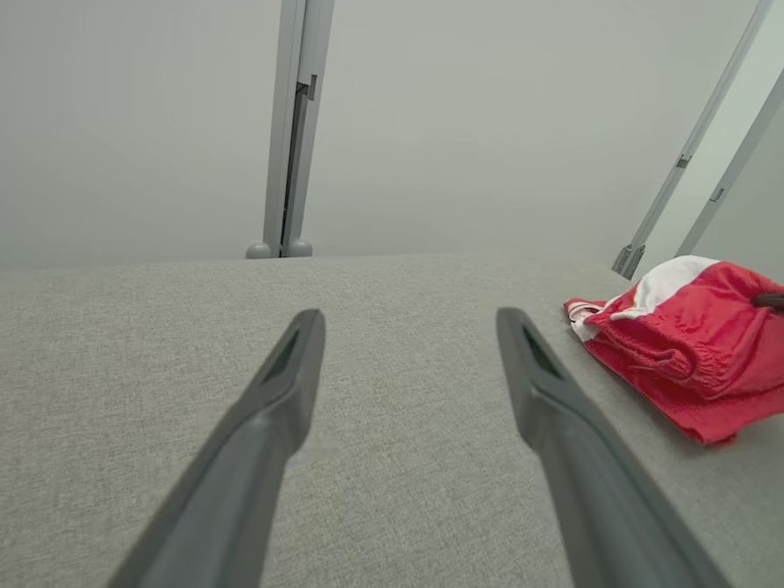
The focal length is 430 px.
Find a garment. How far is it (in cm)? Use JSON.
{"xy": [728, 361], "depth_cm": 31.0}
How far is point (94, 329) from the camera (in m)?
0.273
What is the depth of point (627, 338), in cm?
35.0
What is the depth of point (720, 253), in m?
1.054
